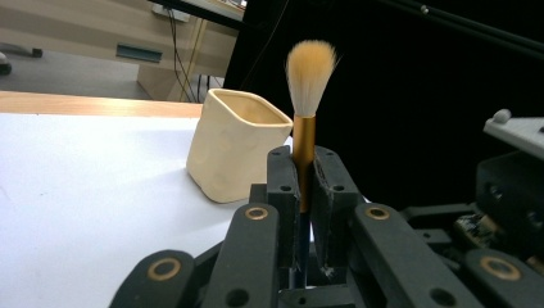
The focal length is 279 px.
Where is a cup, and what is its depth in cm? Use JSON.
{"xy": [238, 145], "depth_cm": 27.5}
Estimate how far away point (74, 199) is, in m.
0.25
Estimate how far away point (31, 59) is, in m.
1.66
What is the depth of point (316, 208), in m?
0.09
